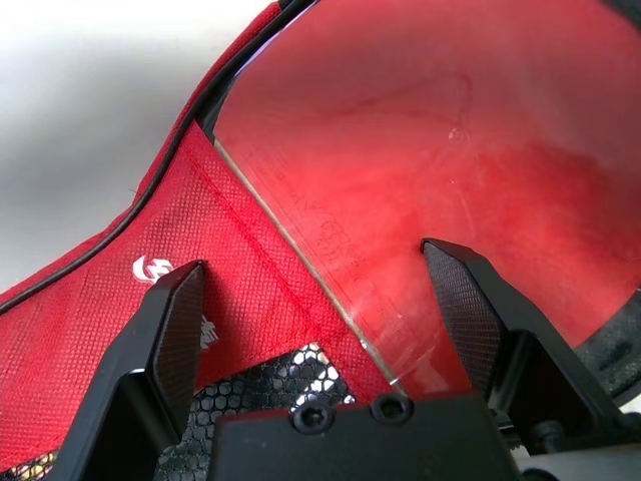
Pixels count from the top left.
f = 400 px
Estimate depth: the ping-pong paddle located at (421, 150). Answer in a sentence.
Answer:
In camera coordinates, the ping-pong paddle located at (421, 150) has a depth of 6.0 inches.
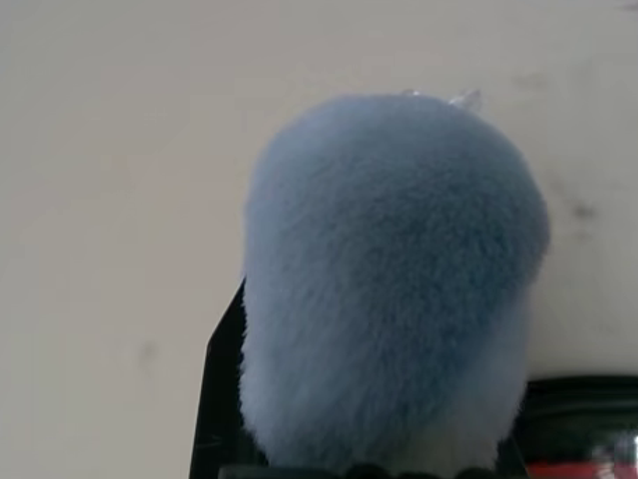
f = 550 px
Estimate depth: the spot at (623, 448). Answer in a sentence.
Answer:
In camera coordinates, the spot at (623, 448) has a depth of 5.7 inches.
